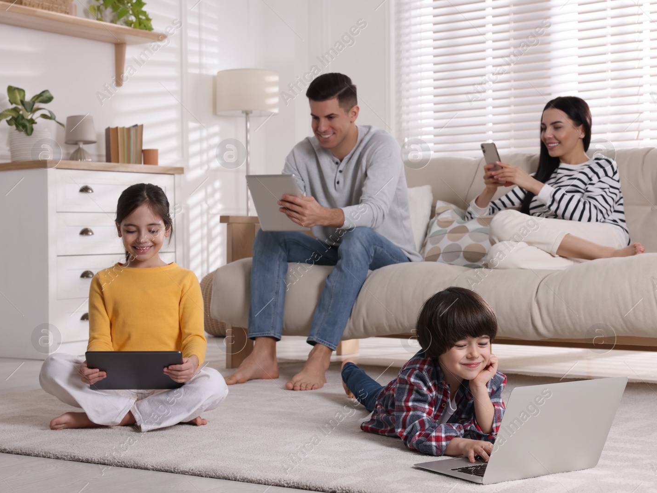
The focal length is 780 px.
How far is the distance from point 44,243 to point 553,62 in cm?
271

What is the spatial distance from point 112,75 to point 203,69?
0.66 metres

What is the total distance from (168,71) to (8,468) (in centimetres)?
314

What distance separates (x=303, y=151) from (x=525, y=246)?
0.83 meters

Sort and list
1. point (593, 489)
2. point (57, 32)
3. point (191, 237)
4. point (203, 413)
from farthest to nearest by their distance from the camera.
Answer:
point (191, 237), point (57, 32), point (203, 413), point (593, 489)

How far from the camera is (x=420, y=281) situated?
2238 millimetres

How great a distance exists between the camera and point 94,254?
3.28m

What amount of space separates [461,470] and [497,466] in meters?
0.08

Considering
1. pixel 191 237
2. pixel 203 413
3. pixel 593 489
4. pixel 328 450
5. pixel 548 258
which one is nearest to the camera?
pixel 593 489

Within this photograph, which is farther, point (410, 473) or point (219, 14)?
point (219, 14)

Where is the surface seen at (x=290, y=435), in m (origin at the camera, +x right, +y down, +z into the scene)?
(-0.08, 0.39, 1.61)

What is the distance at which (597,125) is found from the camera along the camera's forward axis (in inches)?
156

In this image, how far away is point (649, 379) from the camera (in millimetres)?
2495

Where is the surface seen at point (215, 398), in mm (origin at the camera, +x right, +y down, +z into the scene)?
(-252, 338, 1726)

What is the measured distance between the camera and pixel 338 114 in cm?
247

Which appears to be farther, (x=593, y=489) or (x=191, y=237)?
(x=191, y=237)

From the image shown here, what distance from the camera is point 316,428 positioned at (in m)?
1.69

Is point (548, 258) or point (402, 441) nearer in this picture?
point (402, 441)

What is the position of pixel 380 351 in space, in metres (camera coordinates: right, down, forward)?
(0.22, 0.44, 3.26)

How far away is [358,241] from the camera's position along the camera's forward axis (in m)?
2.33

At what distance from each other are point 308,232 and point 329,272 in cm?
44

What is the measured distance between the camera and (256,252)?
2.44 m

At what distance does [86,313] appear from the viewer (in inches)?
126
